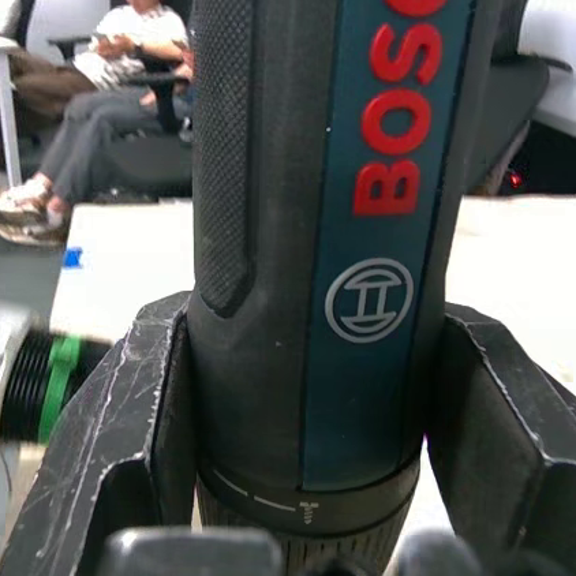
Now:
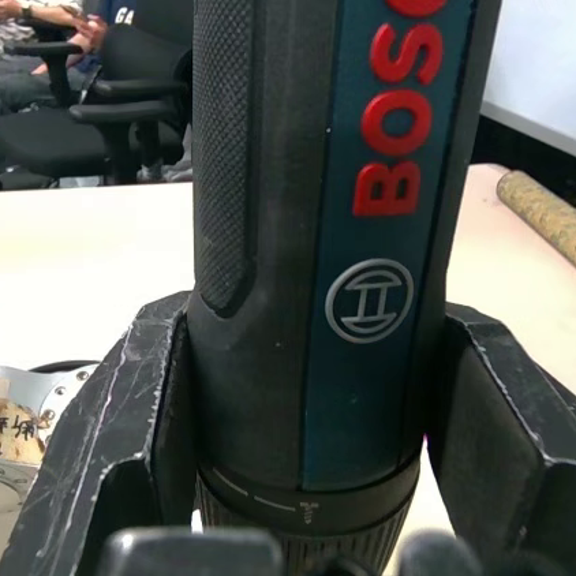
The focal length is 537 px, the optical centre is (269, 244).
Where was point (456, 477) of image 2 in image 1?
on the gripper
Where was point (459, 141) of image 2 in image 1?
on the gripper
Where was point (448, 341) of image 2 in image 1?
on the gripper
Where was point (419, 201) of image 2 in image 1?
on the gripper
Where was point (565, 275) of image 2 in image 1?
out of view
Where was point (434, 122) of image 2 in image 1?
on the gripper
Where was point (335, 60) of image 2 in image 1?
on the gripper
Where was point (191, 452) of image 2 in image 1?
on the gripper
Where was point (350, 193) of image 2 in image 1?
on the gripper
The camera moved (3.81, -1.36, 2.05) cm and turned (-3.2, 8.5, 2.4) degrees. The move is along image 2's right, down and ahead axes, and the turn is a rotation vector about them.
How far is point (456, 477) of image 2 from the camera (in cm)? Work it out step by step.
Same point in image 1: it moves with the camera, so can't triangulate
Depth by eye ≈ 7.6 cm
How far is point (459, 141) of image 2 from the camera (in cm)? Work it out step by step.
Same point in image 1: it moves with the camera, so can't triangulate
Depth by eye ≈ 6.3 cm
